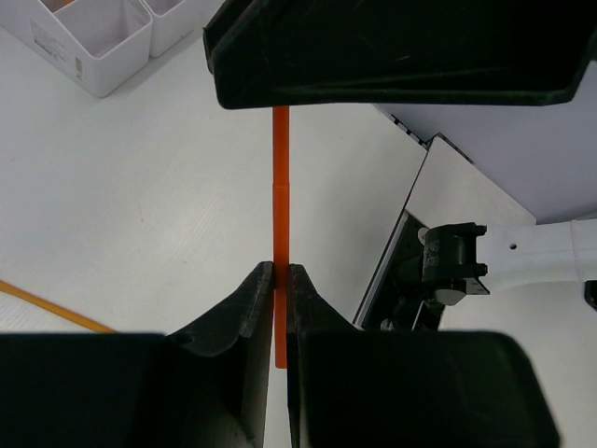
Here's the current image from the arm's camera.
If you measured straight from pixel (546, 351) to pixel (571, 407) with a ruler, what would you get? 9.4 centimeters
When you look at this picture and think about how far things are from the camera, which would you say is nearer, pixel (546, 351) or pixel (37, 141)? Pixel (37, 141)
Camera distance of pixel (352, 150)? 56.9 centimeters
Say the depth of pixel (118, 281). 38.3 centimeters
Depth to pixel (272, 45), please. 7.8 centimeters
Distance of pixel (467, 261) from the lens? 39.9 centimeters
